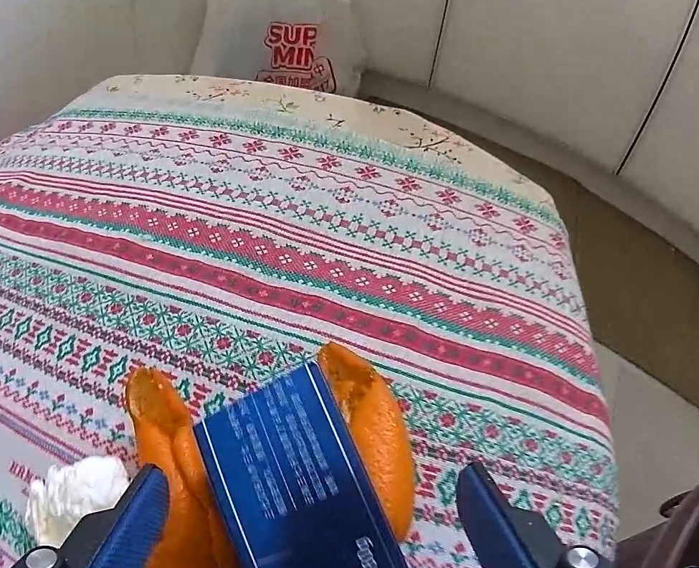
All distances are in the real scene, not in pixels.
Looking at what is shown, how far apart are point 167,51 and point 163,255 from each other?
634 mm

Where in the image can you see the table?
[245,231]

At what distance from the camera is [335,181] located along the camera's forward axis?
0.29 meters

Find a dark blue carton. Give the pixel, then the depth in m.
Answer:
[317,535], 0.095 m

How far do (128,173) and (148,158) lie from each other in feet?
0.07

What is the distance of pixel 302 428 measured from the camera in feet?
0.36

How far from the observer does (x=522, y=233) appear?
0.948 ft

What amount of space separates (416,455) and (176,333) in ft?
0.42

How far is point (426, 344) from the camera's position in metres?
0.22

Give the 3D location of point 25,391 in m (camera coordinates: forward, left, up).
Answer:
(0.172, 0.161, -0.047)

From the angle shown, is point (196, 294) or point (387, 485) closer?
point (387, 485)

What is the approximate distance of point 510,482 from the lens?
0.17m

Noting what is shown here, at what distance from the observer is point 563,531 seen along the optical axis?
16.0 centimetres

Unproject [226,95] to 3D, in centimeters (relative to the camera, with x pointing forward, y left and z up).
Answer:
(37.1, 10.7, 17.6)

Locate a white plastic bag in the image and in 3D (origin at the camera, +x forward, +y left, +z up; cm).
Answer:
(279, 16), at (63.4, 10.3, 45.2)

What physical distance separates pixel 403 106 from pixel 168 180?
0.73 meters

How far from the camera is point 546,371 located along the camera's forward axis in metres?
0.22

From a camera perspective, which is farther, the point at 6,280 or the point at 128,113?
the point at 128,113

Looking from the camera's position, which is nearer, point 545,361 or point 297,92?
point 545,361

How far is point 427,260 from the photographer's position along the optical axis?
25.8 cm

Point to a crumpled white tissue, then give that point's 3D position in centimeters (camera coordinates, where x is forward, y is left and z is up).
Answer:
(78, 497), at (12.2, 9.6, -7.2)
